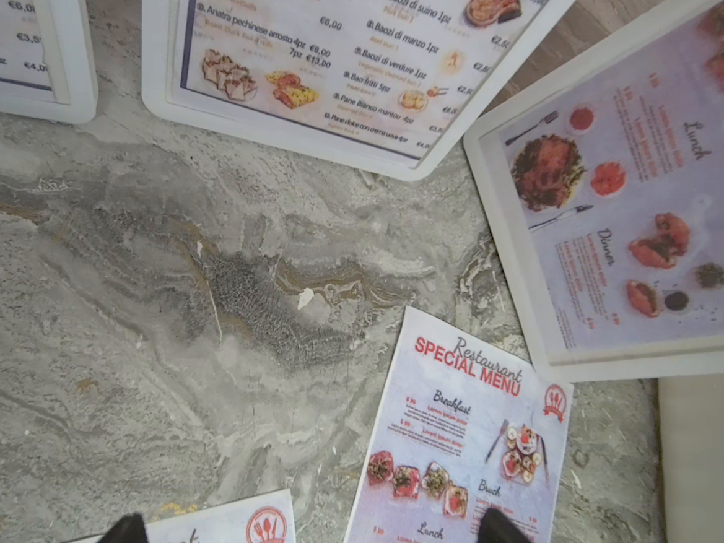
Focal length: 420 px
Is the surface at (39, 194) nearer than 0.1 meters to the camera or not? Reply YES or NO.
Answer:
NO
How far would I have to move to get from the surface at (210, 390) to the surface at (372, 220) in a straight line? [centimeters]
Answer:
13.0 centimeters
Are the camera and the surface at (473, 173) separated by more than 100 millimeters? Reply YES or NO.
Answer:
YES
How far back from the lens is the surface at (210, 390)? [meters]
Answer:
0.196 meters
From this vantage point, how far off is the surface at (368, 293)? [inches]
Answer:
9.6 inches
